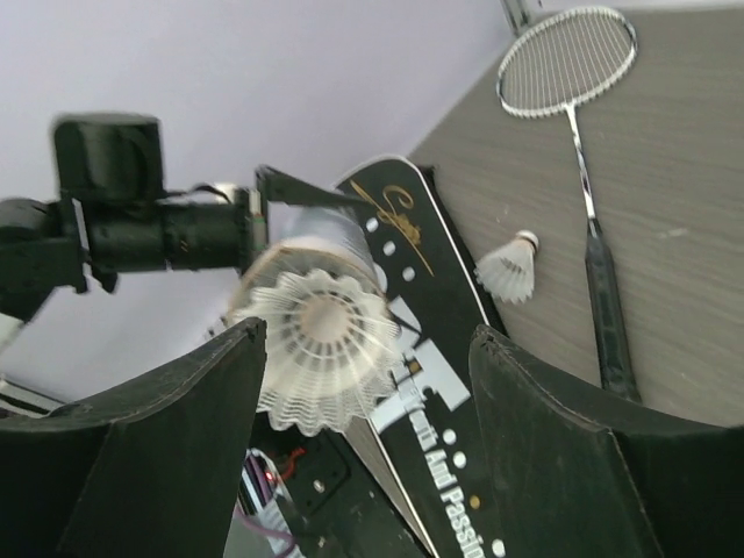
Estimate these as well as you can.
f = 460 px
the white shuttlecock @ (505, 272) lateral offset from jaws = right by 6 inches
gripper advance to level with the white shuttlecock @ (505, 272) = 9 inches
